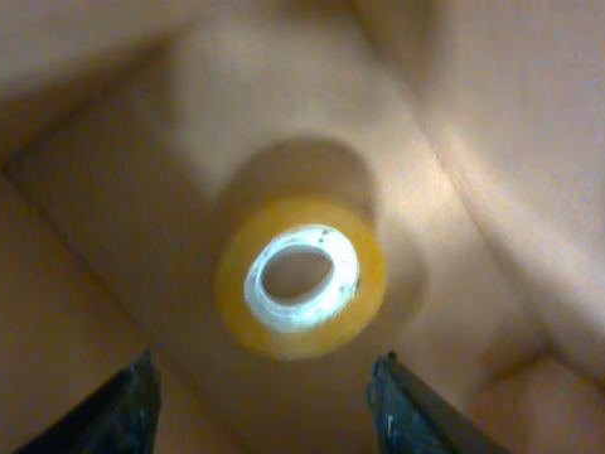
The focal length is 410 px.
Question: I'd like the distance from the camera to the point at column 136, row 293.
[1] 1.6 inches
[2] 3.8 inches
[3] 2.4 inches
[4] 6.0 inches
Answer: [4] 6.0 inches

Question: What is the distance between the camera and the point at column 391, row 230?
[1] 13.6 inches
[2] 6.4 inches
Answer: [2] 6.4 inches

Question: The point at column 391, row 230 is how far from the point at column 216, row 334?
[1] 9.3 inches
[2] 5.4 inches
[3] 3.2 inches
Answer: [3] 3.2 inches

Question: I'd like the distance from the camera to the point at column 377, row 288.
[1] 6.5 inches
[2] 3.5 inches
Answer: [1] 6.5 inches

